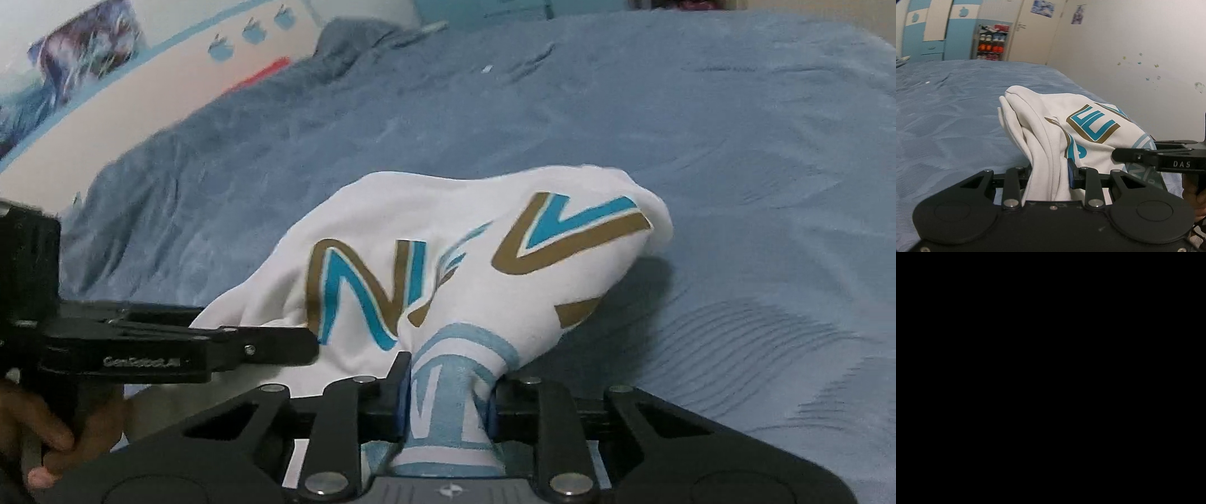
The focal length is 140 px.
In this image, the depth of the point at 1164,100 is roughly four feet.
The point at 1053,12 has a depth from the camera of nine feet.
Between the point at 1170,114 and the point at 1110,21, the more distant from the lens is the point at 1110,21.
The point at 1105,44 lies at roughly six feet from the camera.
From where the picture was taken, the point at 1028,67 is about four feet away.
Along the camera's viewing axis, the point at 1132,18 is four feet out.
